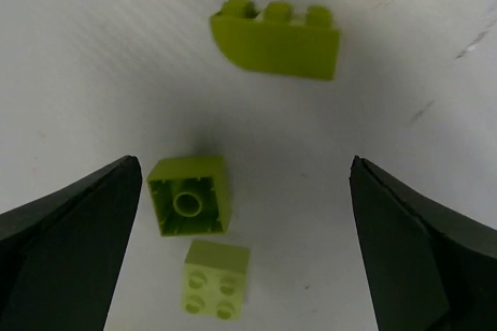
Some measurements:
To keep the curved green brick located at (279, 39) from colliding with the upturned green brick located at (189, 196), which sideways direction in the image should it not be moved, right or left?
left
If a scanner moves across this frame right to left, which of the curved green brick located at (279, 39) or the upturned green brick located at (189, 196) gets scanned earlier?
the curved green brick
